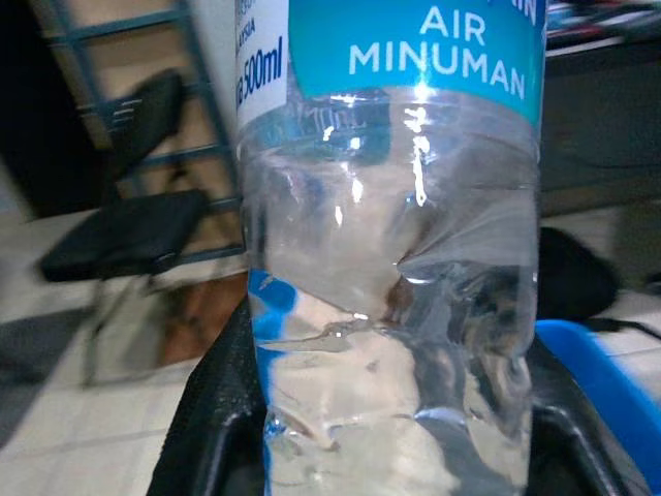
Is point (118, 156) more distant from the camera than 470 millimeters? Yes.
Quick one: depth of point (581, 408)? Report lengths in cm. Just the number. 6.0
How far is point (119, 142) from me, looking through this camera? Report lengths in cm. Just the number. 84.9
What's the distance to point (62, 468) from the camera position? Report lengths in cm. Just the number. 92.7
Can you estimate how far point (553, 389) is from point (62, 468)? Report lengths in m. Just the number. 1.172
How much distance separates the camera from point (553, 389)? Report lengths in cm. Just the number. 6.2
